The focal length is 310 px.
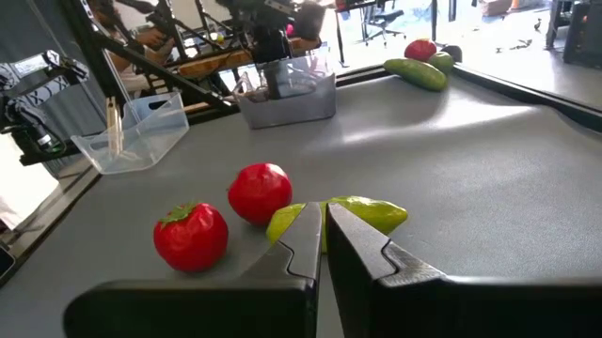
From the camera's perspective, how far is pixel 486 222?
27.3cm

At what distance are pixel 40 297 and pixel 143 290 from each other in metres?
0.404

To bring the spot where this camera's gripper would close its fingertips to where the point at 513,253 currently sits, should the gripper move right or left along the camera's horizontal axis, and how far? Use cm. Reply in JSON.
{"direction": "right", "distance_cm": 15.8}

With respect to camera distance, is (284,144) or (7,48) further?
(7,48)

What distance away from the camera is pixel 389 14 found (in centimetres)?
377.5

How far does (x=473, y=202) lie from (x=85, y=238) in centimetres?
47.6

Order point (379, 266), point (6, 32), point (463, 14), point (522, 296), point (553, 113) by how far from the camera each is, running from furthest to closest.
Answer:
point (463, 14)
point (6, 32)
point (553, 113)
point (379, 266)
point (522, 296)

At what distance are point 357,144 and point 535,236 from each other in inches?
9.98

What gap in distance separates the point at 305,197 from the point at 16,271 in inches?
14.64

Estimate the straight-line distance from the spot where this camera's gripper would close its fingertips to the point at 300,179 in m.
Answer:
0.295

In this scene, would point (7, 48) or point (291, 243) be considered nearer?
point (291, 243)

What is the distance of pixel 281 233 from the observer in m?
0.278

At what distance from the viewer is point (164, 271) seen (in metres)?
0.305

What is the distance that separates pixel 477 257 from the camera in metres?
0.243

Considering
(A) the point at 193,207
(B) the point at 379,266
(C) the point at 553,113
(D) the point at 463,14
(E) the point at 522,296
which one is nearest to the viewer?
(E) the point at 522,296

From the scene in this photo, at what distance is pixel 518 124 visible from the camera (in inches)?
15.66

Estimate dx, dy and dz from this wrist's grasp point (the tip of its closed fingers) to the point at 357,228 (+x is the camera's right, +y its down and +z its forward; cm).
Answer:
(0.5, -0.3, -2.7)

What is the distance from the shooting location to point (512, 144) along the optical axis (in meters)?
0.362

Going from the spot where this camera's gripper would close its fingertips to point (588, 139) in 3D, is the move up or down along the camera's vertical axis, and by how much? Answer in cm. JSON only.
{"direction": "up", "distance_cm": 5.3}

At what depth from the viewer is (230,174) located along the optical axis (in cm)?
47.0

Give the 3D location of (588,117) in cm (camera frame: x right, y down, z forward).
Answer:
(35.8, -6.5, 37.5)

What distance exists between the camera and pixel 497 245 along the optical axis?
0.249 metres

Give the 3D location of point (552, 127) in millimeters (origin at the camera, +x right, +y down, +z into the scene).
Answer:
(312, -53, 372)

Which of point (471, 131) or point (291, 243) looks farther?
point (471, 131)

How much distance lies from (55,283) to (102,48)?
0.690 metres

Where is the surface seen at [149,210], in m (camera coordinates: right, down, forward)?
(-0.215, 0.058, 0.426)

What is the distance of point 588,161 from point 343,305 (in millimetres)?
370
